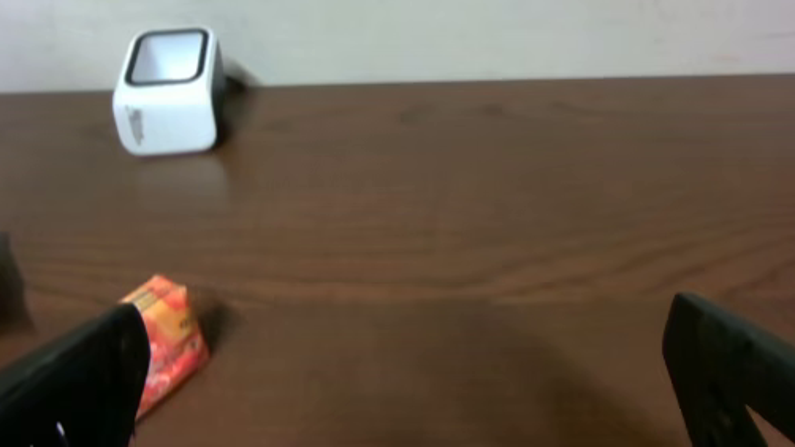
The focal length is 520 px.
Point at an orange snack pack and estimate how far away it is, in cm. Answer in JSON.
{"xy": [159, 298], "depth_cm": 24.8}
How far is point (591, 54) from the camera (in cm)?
56.8
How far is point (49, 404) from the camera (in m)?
0.07
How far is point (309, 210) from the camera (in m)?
0.39
